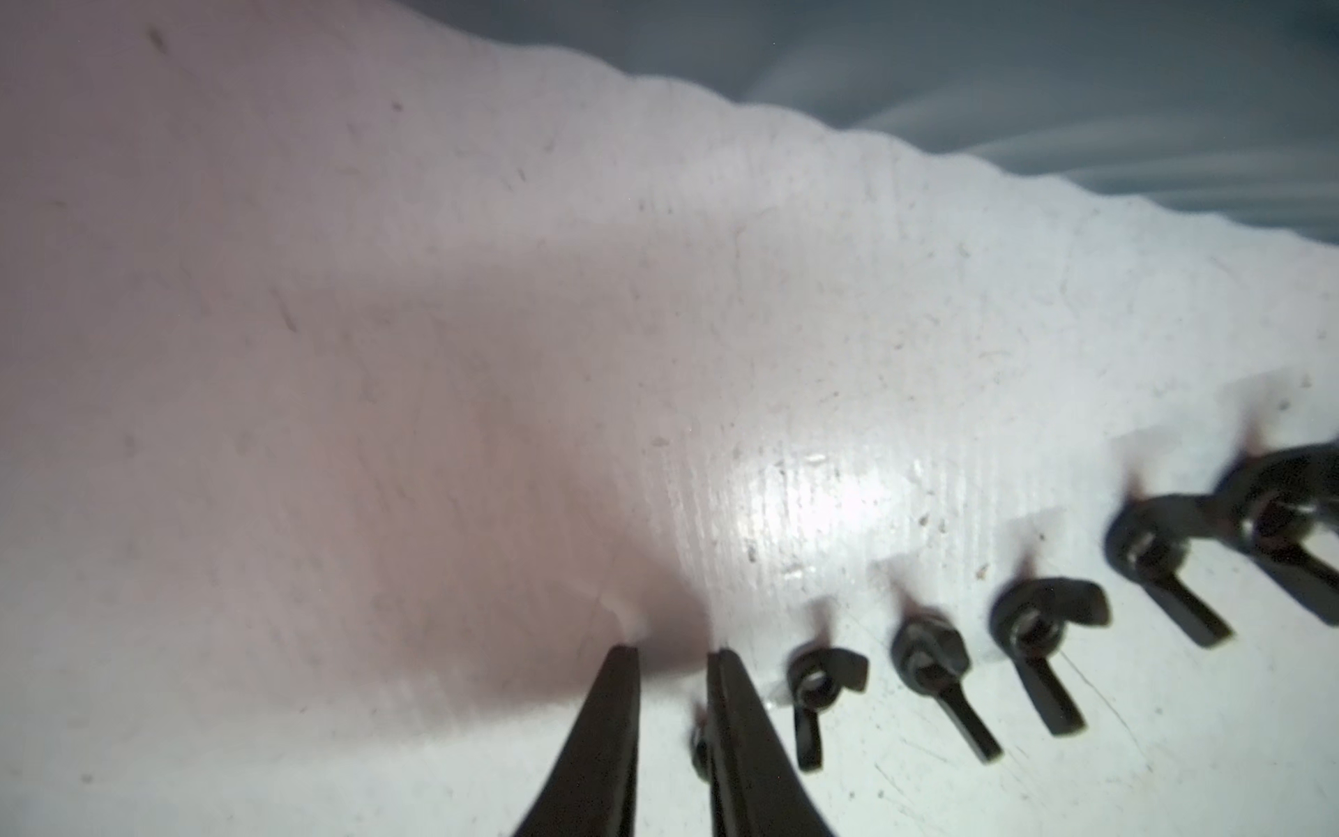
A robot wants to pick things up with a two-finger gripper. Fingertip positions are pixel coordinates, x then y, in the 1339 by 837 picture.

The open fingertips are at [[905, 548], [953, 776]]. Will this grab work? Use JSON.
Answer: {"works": true}

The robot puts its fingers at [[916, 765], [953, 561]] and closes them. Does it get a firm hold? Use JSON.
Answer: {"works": true}

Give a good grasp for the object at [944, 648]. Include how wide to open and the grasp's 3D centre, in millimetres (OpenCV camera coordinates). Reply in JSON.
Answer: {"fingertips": [[900, 764], [990, 560]], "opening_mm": 52, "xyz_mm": [60, 54, 104]}

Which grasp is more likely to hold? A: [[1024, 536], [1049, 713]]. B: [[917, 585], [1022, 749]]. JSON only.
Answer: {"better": "A", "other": "slips"}

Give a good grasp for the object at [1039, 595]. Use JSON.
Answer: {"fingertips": [[1015, 468], [1054, 762]]}

